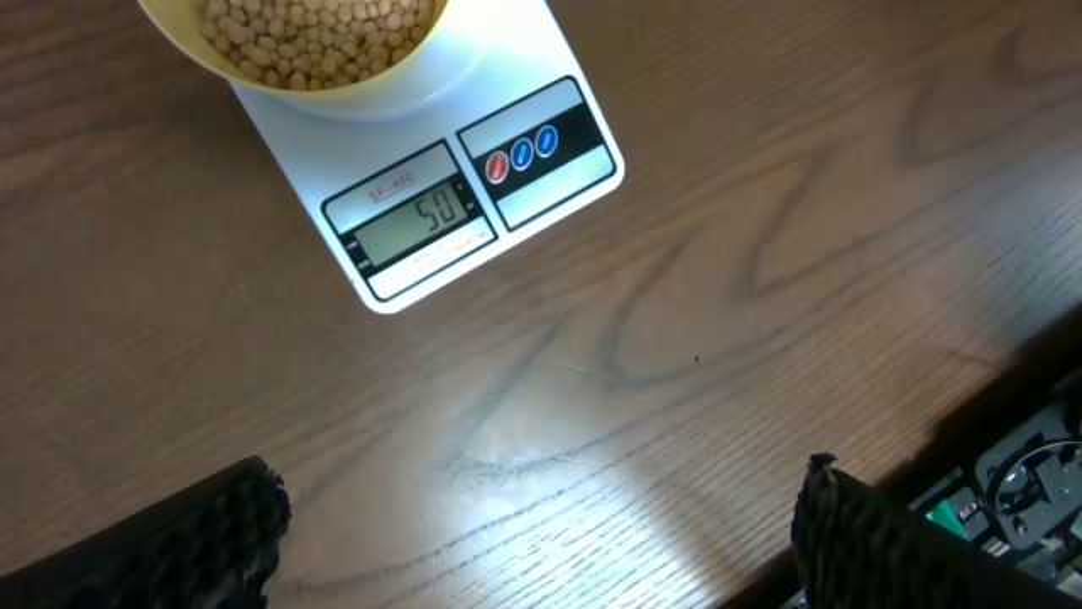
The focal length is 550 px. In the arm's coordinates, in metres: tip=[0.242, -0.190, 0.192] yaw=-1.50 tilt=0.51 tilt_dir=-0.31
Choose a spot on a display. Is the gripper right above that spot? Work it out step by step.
Display: pixel (433, 212)
Going straight down, the gripper lands at: (466, 373)
Offset right in the picture: about -0.018 m
Offset up in the picture: about 0.081 m
Picture right, in the arm's axes = (cos(yaw), sin(yaw)) = (cos(-1.50), sin(-1.50)) = (0.071, -0.997)
Picture up, in the arm's axes = (-sin(yaw), cos(yaw)) = (0.997, 0.071)
Move = offset right * picture right + offset up * picture up = -0.018 * (0.071, -0.997) + 0.081 * (0.997, 0.071) = (0.079, 0.024) m
Goal = tip + move = (0.242, -0.190) + (0.079, 0.024) = (0.321, -0.166) m
Distance to move = sqrt(0.079^2 + 0.024^2) = 0.083 m
Lined up (within 0.02 m)? 0.083 >= 0.02, so no
